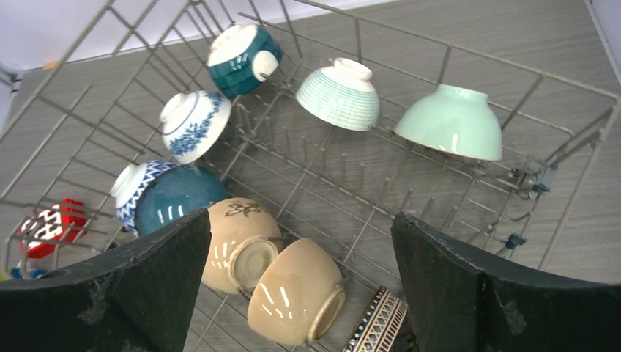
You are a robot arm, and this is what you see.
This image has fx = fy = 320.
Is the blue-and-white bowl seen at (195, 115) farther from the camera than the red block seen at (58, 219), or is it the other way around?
The red block.
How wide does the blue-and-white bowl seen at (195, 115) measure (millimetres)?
103 millimetres.
